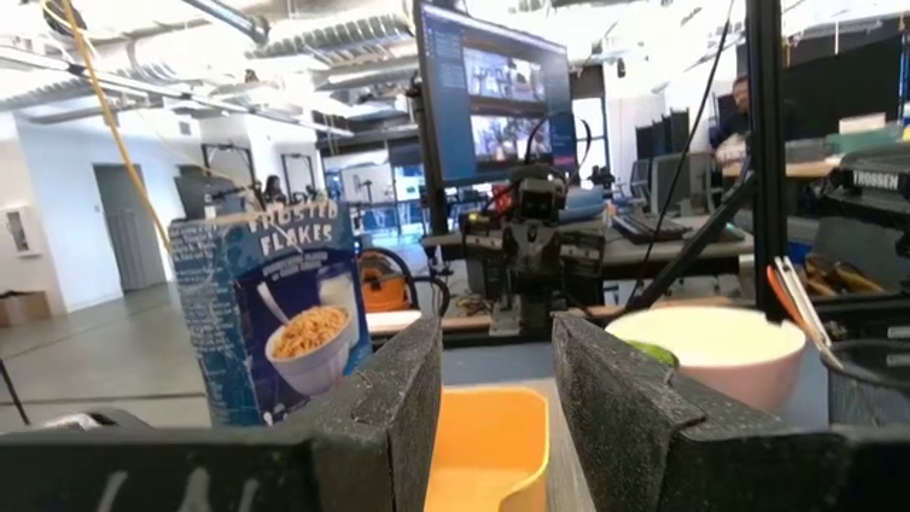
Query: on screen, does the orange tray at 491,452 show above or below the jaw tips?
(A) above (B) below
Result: (B)
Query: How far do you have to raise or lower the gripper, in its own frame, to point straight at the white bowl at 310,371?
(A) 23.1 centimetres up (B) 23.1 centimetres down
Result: (B)
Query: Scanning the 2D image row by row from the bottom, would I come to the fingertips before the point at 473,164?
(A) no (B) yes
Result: (B)
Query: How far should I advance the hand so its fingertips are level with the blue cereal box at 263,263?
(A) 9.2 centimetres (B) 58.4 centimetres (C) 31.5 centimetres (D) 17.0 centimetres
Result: (C)
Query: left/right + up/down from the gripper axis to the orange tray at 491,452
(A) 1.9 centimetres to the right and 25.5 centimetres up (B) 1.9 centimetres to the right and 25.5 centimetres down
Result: (B)
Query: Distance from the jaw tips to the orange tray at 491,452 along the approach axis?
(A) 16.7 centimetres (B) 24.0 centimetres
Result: (B)
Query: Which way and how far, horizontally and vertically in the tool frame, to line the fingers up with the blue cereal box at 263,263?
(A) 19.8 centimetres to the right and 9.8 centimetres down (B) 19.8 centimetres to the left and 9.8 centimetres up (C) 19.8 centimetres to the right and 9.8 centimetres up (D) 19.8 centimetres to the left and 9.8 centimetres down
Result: (D)
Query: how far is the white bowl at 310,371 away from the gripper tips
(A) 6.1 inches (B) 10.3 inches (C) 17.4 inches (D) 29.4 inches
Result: (C)
